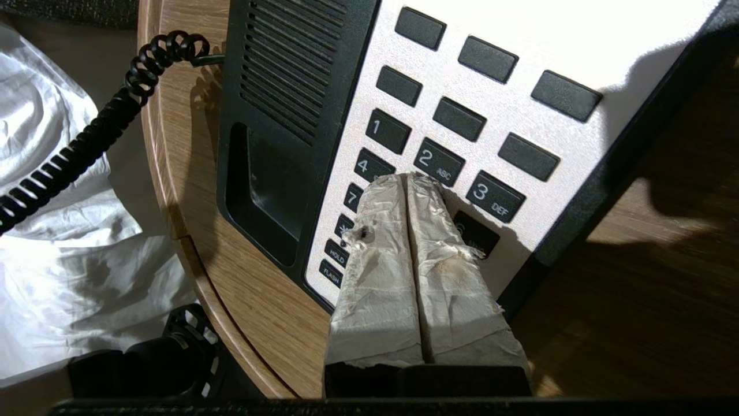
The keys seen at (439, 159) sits 11.2 cm from the camera.
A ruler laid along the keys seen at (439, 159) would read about 1.4 cm.
